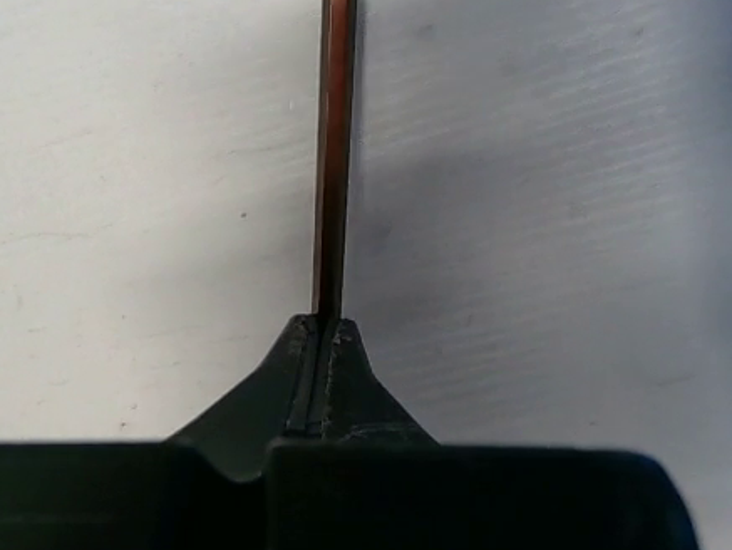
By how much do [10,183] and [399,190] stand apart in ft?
0.30

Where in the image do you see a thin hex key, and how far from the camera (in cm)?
[339,103], 13.6 cm

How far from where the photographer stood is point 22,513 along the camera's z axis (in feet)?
0.11

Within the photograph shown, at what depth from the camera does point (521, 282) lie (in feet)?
0.50

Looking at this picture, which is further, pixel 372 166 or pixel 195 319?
pixel 195 319

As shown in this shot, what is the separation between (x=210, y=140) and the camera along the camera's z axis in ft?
0.47

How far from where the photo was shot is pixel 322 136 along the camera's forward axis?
0.14m

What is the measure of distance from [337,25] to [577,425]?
0.11 metres

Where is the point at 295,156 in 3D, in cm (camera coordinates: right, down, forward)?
(-1.5, -2.6, 14.4)

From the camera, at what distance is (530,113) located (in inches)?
5.31

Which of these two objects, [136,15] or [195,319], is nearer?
[136,15]

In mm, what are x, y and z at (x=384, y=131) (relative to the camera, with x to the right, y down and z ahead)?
(4, -30, 139)

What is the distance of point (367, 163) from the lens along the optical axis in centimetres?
14.3

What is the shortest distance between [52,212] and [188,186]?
3.6 cm

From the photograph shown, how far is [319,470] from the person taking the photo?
0.03 m

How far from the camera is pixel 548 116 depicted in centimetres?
13.5

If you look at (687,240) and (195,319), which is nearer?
(687,240)

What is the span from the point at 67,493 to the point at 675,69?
5.20 inches
